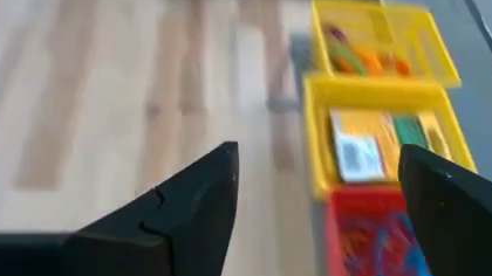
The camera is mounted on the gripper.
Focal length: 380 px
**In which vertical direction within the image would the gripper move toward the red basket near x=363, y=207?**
down

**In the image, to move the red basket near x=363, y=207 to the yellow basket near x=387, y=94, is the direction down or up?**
up

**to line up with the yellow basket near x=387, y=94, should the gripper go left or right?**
right

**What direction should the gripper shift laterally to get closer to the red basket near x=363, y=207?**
right

